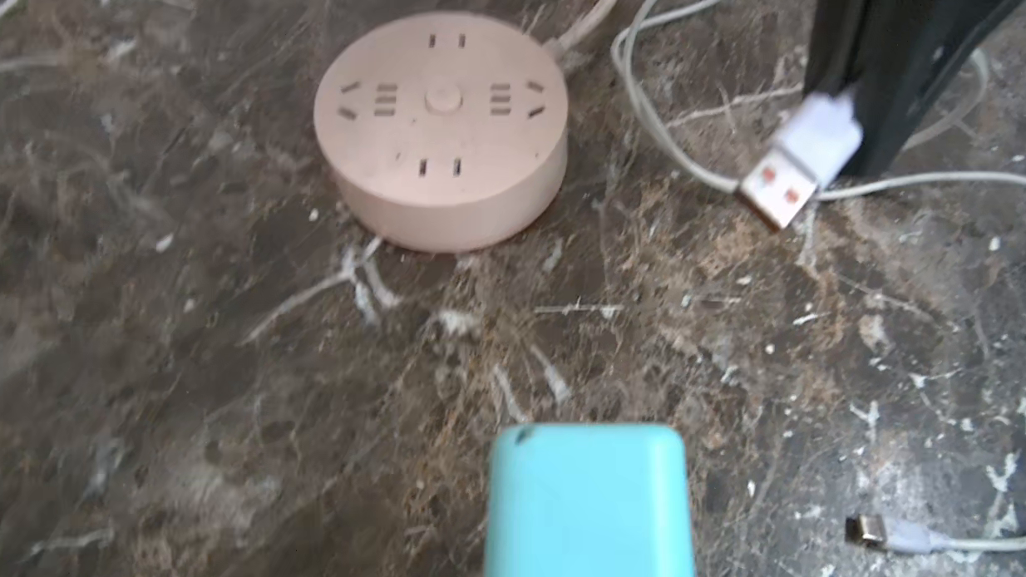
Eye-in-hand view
distance camera the round pink power strip located at (441,101)
A. 8.8 in B. 5.4 in
A
What does the round pink power strip located at (441,101) measure across?
A. 3.7 in B. 7.2 in
A
